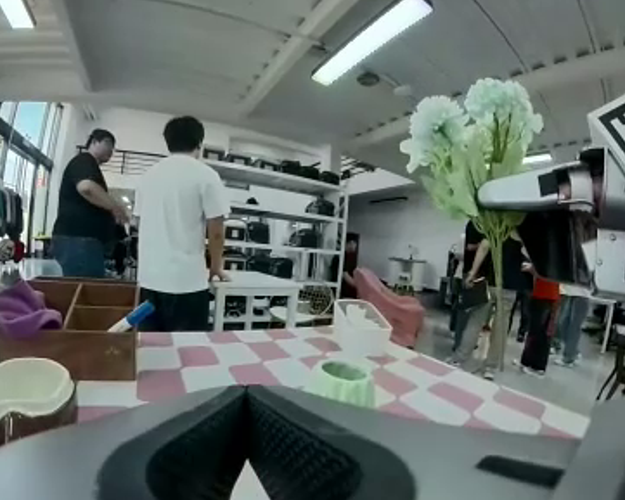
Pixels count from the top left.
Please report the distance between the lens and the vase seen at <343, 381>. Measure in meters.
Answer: It's 0.140 m away.
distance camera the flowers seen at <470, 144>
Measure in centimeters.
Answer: 25.3 cm, roughly.
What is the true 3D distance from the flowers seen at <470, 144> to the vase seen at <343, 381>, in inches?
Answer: About 10.1 in, straight-line.
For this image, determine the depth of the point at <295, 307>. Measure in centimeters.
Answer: It's 171.1 cm away.
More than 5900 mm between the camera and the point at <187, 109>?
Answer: No.
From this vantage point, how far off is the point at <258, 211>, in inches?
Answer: I'd estimate 117.1 in.
